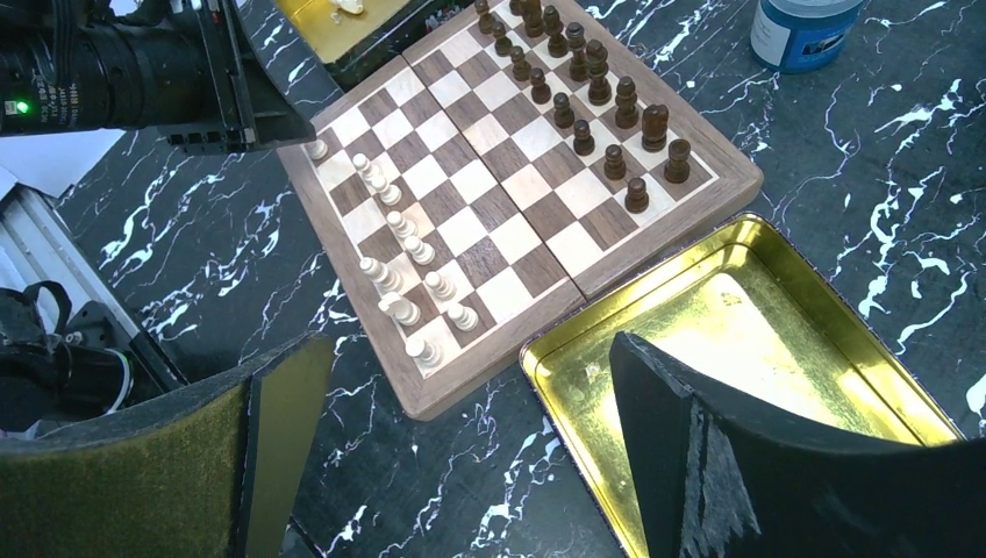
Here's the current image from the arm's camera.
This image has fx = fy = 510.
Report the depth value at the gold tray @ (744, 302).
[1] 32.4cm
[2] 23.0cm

[1]

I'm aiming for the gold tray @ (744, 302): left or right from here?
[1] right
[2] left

[1]

